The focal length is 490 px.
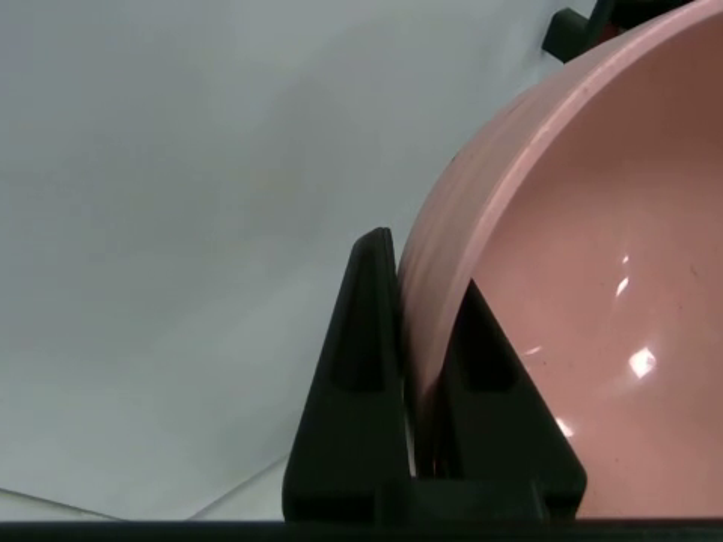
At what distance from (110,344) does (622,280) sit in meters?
0.203

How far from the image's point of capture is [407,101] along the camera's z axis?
22.3cm

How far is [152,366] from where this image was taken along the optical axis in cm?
24.5

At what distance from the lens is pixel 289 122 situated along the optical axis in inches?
7.42

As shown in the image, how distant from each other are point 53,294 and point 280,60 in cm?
11.4

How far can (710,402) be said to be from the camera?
6.40 inches

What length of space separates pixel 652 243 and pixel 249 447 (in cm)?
35.4

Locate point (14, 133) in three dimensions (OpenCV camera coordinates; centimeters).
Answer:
(-9.1, -3.6, 13.1)

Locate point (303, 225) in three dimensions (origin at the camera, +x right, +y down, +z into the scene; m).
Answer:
(-0.027, -0.022, 0.240)

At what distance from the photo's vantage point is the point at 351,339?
3.61 inches

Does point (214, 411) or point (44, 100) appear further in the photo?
point (214, 411)

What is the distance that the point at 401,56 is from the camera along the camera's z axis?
0.200 meters

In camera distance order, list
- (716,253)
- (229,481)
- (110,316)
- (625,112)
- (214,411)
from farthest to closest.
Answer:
(229,481) → (214,411) → (110,316) → (716,253) → (625,112)

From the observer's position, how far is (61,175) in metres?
0.147

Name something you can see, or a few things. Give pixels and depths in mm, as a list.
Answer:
- bowl (642,286): 163 mm

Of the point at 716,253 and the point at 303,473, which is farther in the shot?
the point at 716,253

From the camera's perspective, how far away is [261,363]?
0.317 metres

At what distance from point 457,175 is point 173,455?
30.7 centimetres
